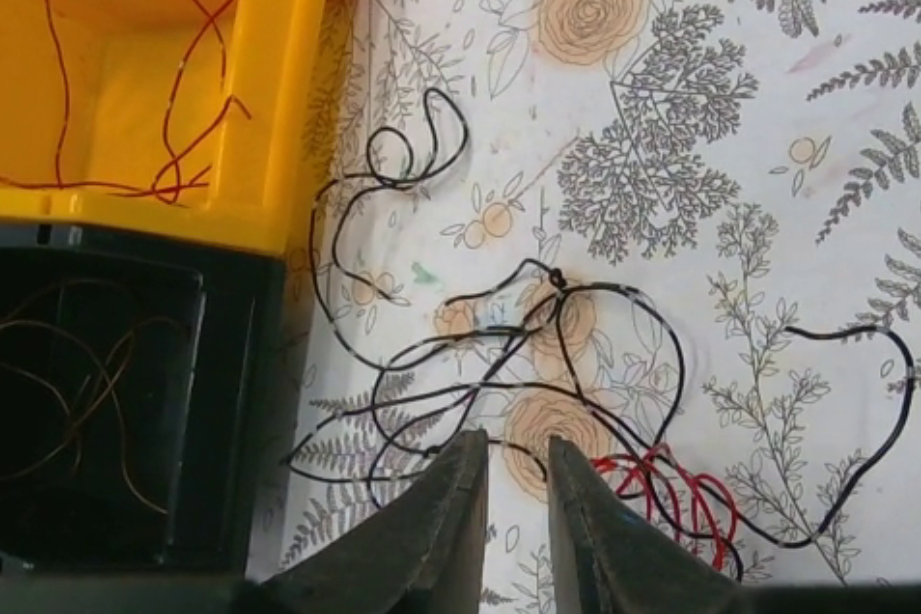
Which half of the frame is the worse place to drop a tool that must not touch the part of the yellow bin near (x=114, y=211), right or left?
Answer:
Left
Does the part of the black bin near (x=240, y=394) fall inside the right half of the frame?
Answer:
No
